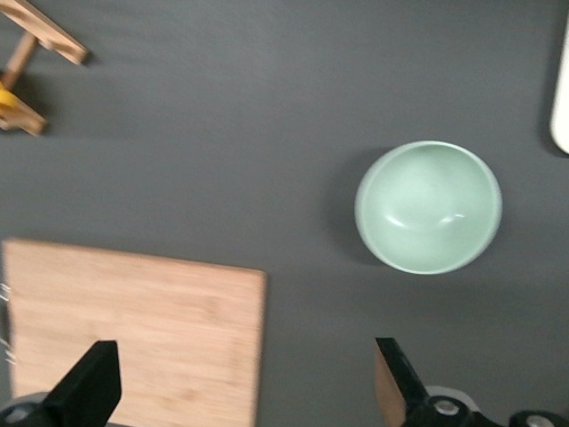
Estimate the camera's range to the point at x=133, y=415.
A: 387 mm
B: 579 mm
B
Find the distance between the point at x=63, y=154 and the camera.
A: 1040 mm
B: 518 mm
B
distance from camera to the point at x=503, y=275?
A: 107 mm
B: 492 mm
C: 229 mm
B
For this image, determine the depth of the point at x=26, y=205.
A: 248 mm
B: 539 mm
B
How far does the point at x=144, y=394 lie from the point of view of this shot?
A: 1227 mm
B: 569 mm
B
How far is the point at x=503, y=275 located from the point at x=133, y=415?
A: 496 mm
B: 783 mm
A
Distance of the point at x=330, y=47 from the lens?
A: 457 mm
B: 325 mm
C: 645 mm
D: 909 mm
A
